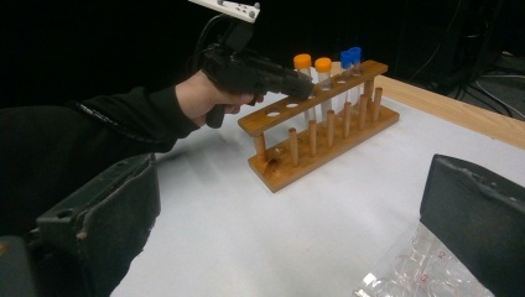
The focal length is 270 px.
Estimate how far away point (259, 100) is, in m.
0.380
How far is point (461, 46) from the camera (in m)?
1.401
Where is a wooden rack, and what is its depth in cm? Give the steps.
Location: (281, 163)
Opposite edges: (247, 160), (381, 93)
Apparent size = sqrt((381 - 247)^2 + (160 - 93)^2) = 150 px
True size: about 21.3 cm
Depth = focal length * true size / apparent size = 270 * 21.3 / 150 = 38.3 cm
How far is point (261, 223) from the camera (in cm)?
32.1
